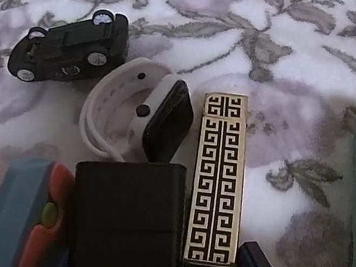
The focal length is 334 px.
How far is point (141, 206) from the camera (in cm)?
11.2
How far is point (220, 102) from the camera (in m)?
0.15
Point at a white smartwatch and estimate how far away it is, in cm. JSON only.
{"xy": [142, 116], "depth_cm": 12.7}
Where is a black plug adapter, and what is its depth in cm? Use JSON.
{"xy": [128, 230], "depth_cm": 10.9}
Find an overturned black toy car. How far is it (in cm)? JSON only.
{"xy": [71, 49], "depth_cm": 16.7}
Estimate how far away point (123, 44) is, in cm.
16.3
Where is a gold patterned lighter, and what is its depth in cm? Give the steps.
Pixel: (214, 179)
Endpoints: (193, 178), (243, 185)
Apparent size = sqrt((243 - 193)**2 + (185 - 178)**2) = 50 px
Real size ~ 2.0 cm
Distance from the camera = focal length * real size / apparent size = 334 * 2.0 / 50 = 13.4 cm
